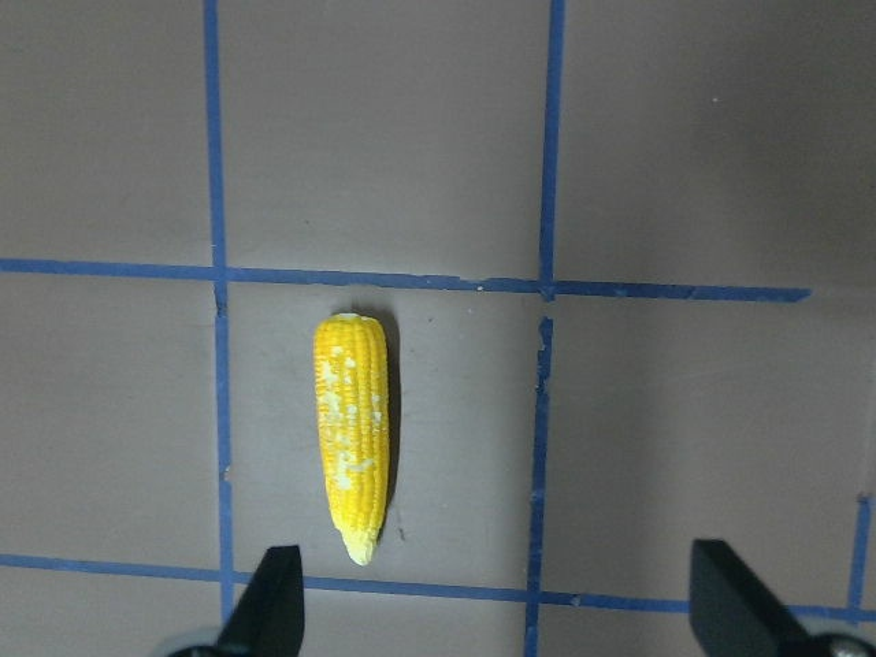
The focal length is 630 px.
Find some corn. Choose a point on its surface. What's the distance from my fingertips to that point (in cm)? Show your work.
Where the fingertips would meet: at (491, 558), depth ≈ 16.0 cm
Corn: at (348, 341), depth ≈ 44.2 cm
Forward = object depth - fingertip depth = 44.2 - 16.0 = 28.2 cm
Right of the fingertips ≈ -7.7 cm
Down from the fingertips ≈ -5.0 cm
Straight-line distance = √(forward² + right² + down²) = √(28.2² + (-7.7)² + (-5.0)²) = 29.7 cm
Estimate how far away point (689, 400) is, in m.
0.465
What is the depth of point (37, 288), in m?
0.494
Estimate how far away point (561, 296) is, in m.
0.462
